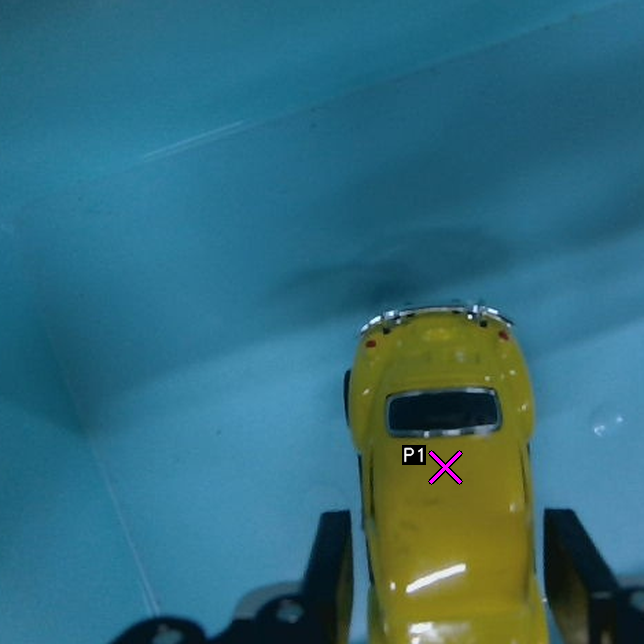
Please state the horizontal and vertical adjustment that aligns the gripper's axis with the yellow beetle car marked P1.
left 0.2 centimetres, up 2.8 centimetres
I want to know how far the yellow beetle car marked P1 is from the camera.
13.6 centimetres
